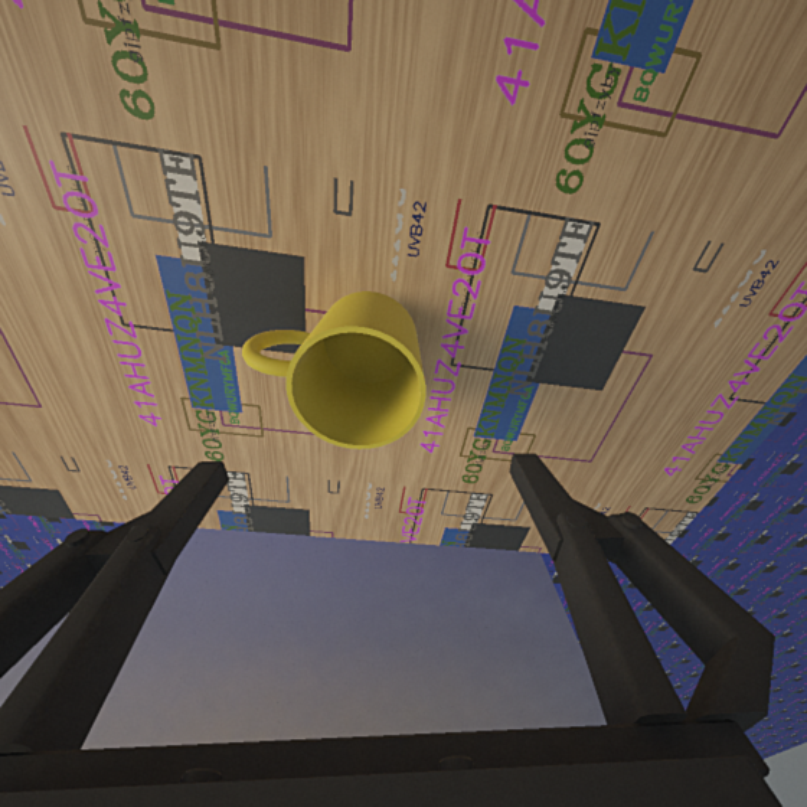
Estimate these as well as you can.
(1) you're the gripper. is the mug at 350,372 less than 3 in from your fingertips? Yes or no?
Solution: No.
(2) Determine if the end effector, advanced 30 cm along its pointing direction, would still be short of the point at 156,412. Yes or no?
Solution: No.
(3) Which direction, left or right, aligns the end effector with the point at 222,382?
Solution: left
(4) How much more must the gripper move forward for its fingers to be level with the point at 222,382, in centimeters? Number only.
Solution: 16
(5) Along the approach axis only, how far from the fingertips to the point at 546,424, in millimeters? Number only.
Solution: 158
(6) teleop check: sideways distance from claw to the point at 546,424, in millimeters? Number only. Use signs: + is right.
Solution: +154
